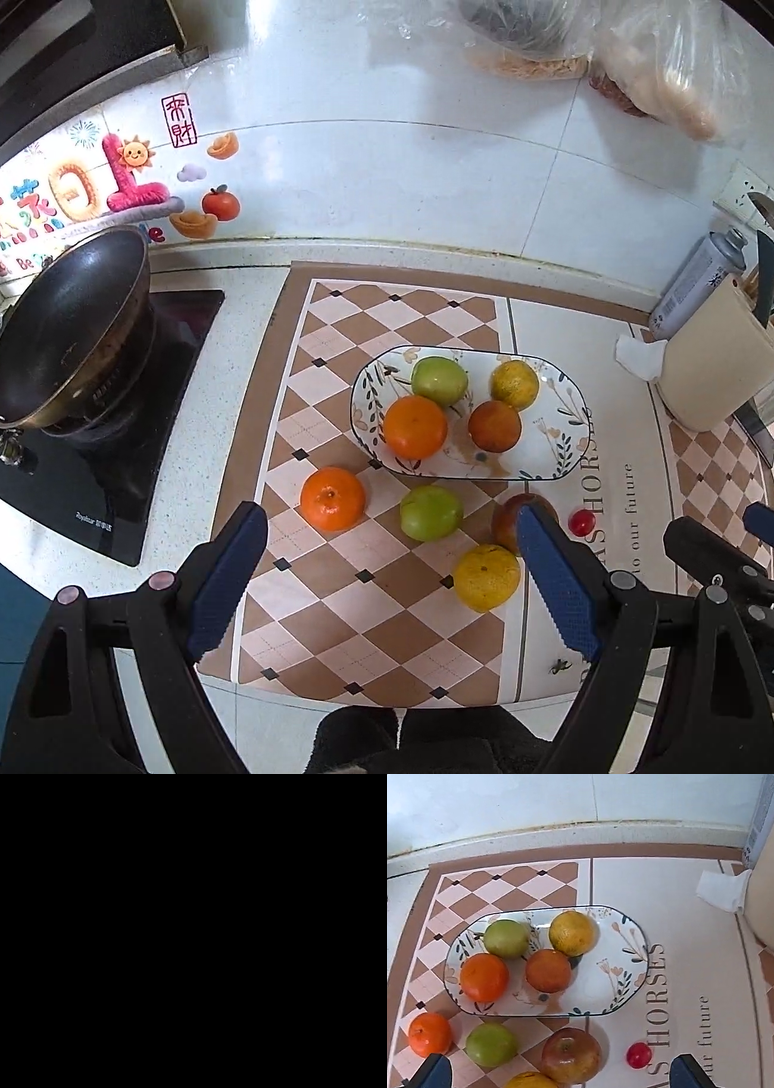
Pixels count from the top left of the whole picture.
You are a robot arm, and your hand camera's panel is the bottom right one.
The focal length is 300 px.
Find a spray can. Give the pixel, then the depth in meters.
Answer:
[768,799], 0.351 meters

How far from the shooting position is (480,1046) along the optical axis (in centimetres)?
30.5

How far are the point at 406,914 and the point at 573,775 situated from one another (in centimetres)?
38.5

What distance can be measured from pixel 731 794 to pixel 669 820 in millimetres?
122

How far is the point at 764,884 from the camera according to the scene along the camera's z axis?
13.74 inches

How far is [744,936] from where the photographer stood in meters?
0.399

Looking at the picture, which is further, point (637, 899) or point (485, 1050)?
point (637, 899)

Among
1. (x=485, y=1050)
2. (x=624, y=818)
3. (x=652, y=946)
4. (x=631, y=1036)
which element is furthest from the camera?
(x=624, y=818)

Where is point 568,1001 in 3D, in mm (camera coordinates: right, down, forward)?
(-14, 86, 363)

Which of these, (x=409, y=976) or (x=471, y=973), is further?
(x=409, y=976)

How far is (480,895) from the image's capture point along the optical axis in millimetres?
496

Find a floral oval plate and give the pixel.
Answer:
(620,956)

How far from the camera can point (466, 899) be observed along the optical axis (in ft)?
1.629

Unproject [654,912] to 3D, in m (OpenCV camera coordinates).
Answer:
(0.109, -0.028, 0.435)

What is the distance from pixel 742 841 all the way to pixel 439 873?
1.915 ft

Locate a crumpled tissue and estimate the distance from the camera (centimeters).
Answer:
(719, 890), 43.5 centimeters

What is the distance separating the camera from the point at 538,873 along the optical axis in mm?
506

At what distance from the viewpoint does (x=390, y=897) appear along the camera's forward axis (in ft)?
1.762

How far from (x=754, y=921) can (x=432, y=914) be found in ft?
1.716

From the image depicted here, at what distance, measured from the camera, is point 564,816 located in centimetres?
49.1

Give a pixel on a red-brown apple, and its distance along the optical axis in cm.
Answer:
[571,1056], 28.3 cm

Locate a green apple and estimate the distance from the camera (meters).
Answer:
[491, 1043], 0.308 meters
